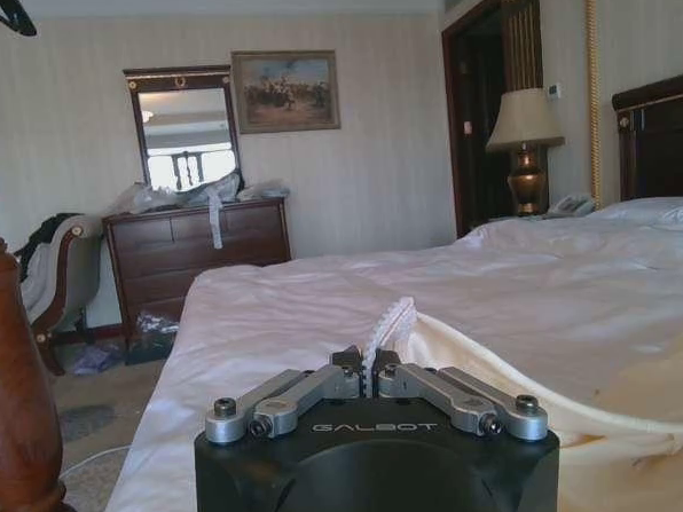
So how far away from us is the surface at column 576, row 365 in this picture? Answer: Close to 0.58 m.
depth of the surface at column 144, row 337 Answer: 2.85 m from the camera.
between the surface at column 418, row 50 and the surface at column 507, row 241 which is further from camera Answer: The surface at column 418, row 50 is the more distant one.
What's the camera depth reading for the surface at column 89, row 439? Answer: Its depth is about 1.80 m.
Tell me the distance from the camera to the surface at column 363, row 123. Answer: Somewhere near 3.75 m.
